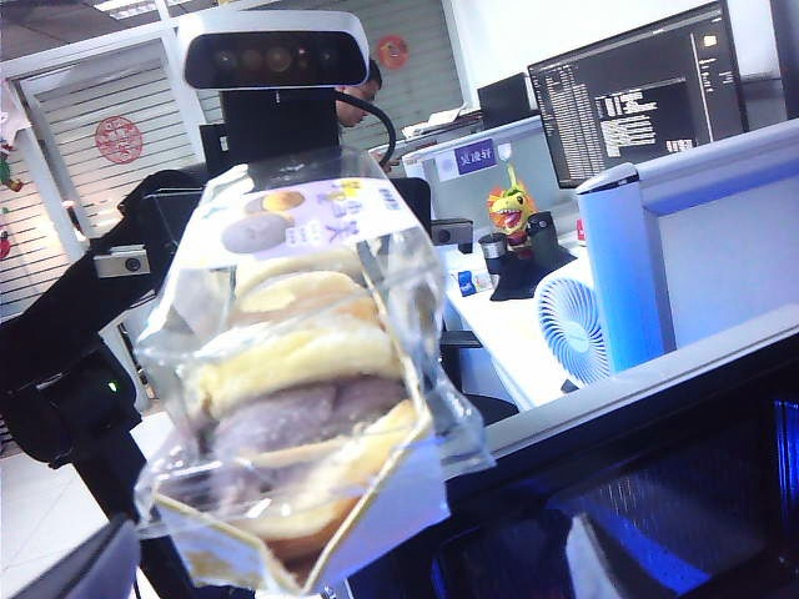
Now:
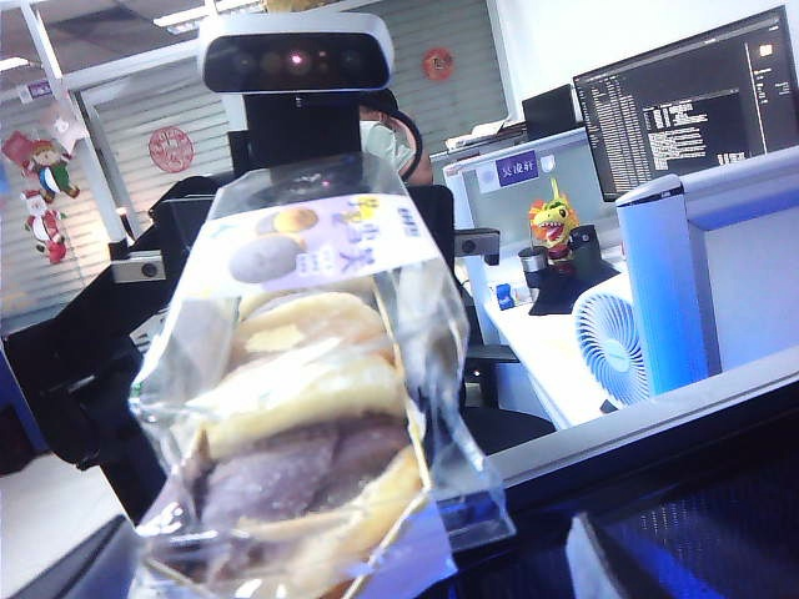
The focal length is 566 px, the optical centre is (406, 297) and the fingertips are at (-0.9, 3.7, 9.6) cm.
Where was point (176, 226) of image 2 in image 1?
[161, 220]
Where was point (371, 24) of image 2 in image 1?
[348, 22]
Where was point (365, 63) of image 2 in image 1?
[343, 60]
